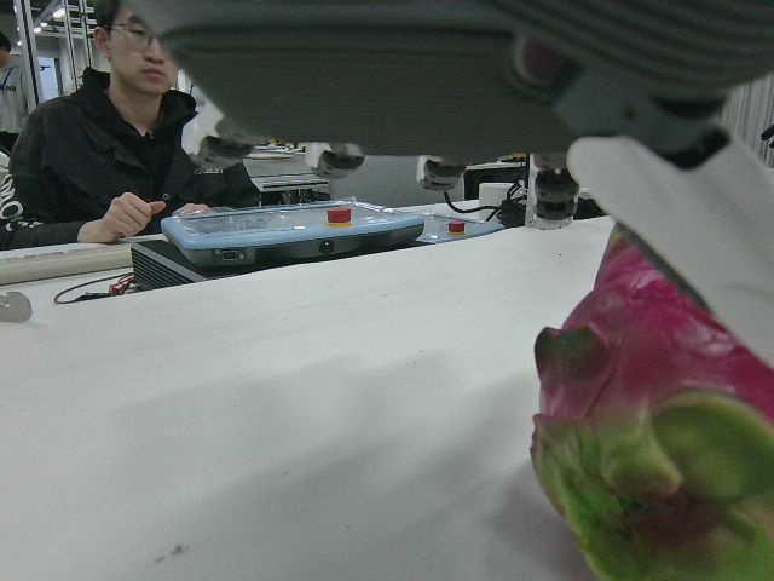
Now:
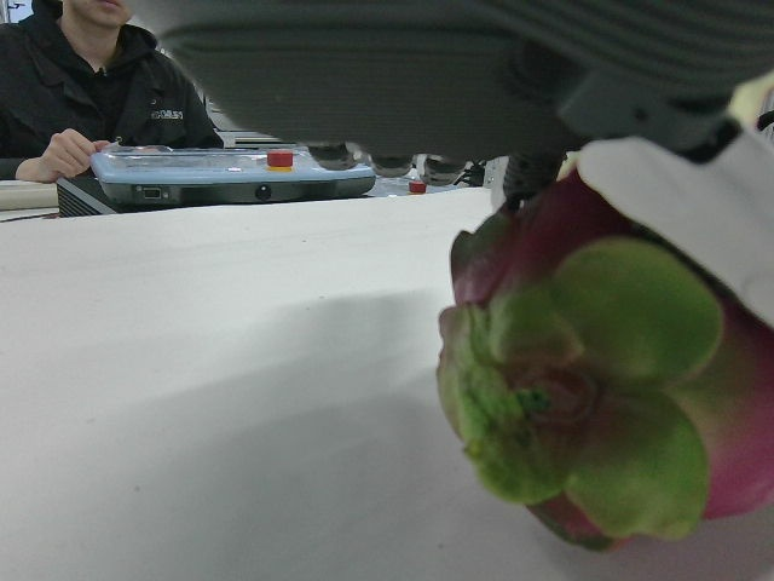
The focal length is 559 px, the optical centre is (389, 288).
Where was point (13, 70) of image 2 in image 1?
[69, 140]
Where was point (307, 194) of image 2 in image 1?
[364, 245]
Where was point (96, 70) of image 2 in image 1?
[142, 134]
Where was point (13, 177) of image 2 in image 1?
[76, 239]
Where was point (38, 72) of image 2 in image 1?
[90, 139]
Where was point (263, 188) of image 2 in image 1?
[326, 243]
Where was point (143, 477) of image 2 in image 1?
[345, 518]
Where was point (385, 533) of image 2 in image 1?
[549, 553]
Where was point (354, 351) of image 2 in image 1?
[468, 401]
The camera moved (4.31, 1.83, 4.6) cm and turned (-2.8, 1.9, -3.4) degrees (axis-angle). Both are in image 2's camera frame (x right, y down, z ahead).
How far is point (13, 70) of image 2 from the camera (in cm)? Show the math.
Match in image 1: (69, 140)
Lens distortion: small
With the camera's turn undone = (69, 140) rotated by (2.8, -1.9, 3.4) degrees = (49, 87)
Parallax in x = 49 - 13 = 36 px
Pixels from centre = 49 - 389 = -340 px
Depth = (focal length * move right - pixels from centre * move ahead) / parallax = (559 * 4.31 - (-340) * 4.6) / 36 = (2409.29 - (-1564)) / 36 = 3973.29 / 36 = 110.4 cm
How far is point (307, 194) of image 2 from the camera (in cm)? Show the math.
Match in image 1: (364, 245)
Lens distortion: small
With the camera's turn undone = (364, 245) rotated by (2.8, -1.9, 3.4) degrees = (349, 215)
Parallax in x = 349 - 307 = 42 px
Pixels from centre = 349 - 389 = -40 px
Depth = (focal length * move right - pixels from centre * move ahead) / parallax = (559 * 4.31 - (-40) * 4.6) / 42 = (2409.29 - (-184)) / 42 = 2593.29 / 42 = 61.7 cm
